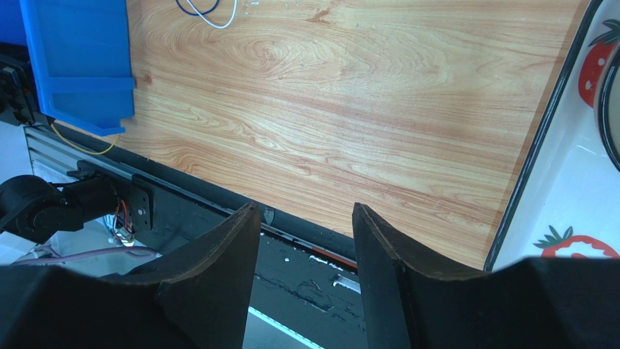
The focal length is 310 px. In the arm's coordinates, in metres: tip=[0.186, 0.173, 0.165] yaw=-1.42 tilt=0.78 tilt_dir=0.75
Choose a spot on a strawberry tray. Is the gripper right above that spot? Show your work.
Strawberry tray: at (560, 221)
Spot straight below the gripper: (390, 153)
Gap right in the image ≈ 0.128 m
Gap up in the image ≈ -0.038 m
Image right, in the arm's axes = (cos(yaw), sin(yaw)) = (cos(-1.42), sin(-1.42)) = (0.150, -0.989)
Image up, in the arm's axes = (-sin(yaw), cos(yaw)) = (0.989, 0.150)
Move = gap right · image right + gap up · image up = 0.128 · (0.150, -0.989) + (-0.038) · (0.989, 0.150) = (-0.018, -0.132) m
Target = tip + move = (0.186, 0.173) + (-0.018, -0.132) = (0.168, 0.041) m
Distance to move = √((-0.018)² + (-0.132)²) = 0.133 m
Lined up (within 0.02 m)? 0.133 ≥ 0.02, so no
